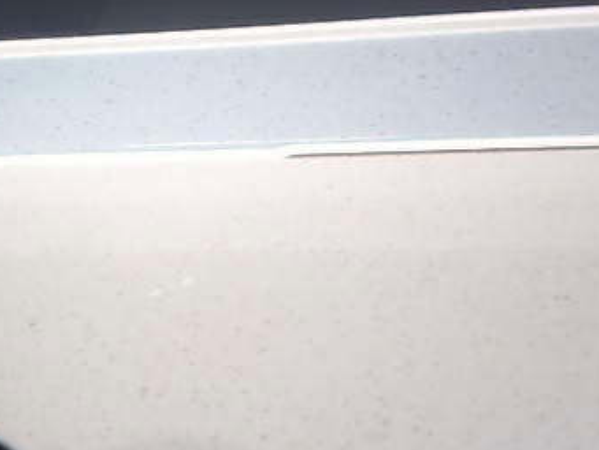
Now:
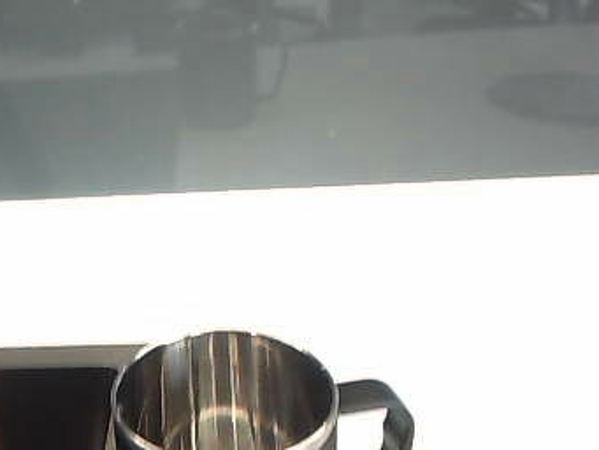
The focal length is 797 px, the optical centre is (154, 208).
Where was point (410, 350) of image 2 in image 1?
[338, 300]
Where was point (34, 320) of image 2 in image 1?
out of view
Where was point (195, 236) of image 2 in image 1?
[35, 110]
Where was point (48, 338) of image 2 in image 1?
out of view
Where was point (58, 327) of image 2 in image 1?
out of view
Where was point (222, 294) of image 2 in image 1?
[60, 201]
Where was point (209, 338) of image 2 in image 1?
out of view
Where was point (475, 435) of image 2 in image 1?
out of view
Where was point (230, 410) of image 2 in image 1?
out of view
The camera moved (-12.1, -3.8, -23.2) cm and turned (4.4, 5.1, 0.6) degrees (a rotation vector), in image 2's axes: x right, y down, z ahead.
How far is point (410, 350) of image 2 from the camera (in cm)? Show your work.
Same point in image 1: (338, 300)
Lens distortion: small
Corrected for the turn = (338, 300) rotated by (-4.4, -5.1, -0.6) degrees = (268, 359)
Disparity in x = 268 - 410 = -142 px
Pixels from centre = 268 - 154 = 114 px
Depth = (focal length * move right - pixels from centre * move ahead) / disparity = (797 * (-12.1) - 114 * (-23.2)) / (-142) = (-9643.7 - (-2644.8)) / (-142) = -6998.9 / (-142) = 49.3 cm
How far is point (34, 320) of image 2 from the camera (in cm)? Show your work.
Same point in image 1: out of view, so can't triangulate
Depth: about 56.3 cm
